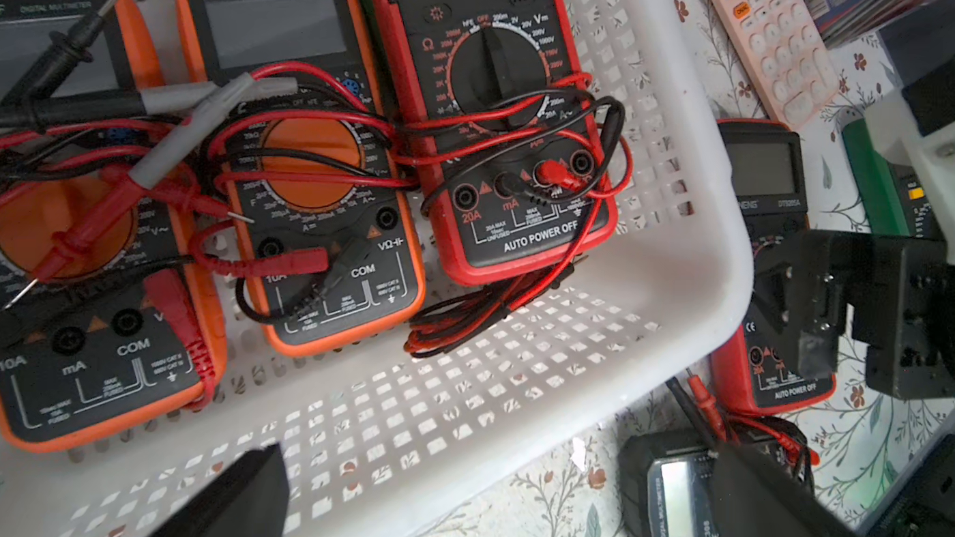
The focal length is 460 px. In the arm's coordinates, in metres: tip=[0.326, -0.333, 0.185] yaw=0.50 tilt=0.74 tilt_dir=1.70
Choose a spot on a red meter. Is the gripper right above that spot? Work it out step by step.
Red meter: at (478, 50)
Spot straight below the gripper: (408, 387)
Error right in the picture ~ 0.019 m
Error up in the picture ~ 0.140 m
Picture right, in the arm's axes = (cos(yaw), sin(yaw)) = (cos(0.50), sin(0.50)) = (0.878, 0.479)
Picture up, in the arm's axes = (-sin(yaw), cos(yaw)) = (-0.479, 0.878)
Move = error right * picture right + error up * picture up = 0.019 * (0.878, 0.479) + 0.140 * (-0.479, 0.878) = (-0.050, 0.132) m
Goal = tip + move = (0.326, -0.333) + (-0.050, 0.132) = (0.276, -0.201) m
Distance to move = sqrt((-0.050)**2 + 0.132**2) = 0.141 m
Lined up (within 0.02 m)? 0.141 >= 0.02, so no
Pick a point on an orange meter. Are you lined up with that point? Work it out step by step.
Orange meter: at (52, 198)
Spot straight below the gripper: (408, 387)
Error right in the picture ~ -0.138 m
Error up in the picture ~ 0.070 m
Picture right, in the arm's axes = (cos(yaw), sin(yaw)) = (cos(0.50), sin(0.50)) = (0.878, 0.479)
Picture up, in the arm's axes = (-sin(yaw), cos(yaw)) = (-0.479, 0.878)
Move = error right * picture right + error up * picture up = -0.138 * (0.878, 0.479) + 0.070 * (-0.479, 0.878) = (-0.155, -0.005) m
Goal = tip + move = (0.326, -0.333) + (-0.155, -0.005) = (0.171, -0.338) m
Distance to move = sqrt((-0.155)**2 + (-0.005)**2) = 0.155 m
Lined up (within 0.02 m)? 0.155 >= 0.02, so no
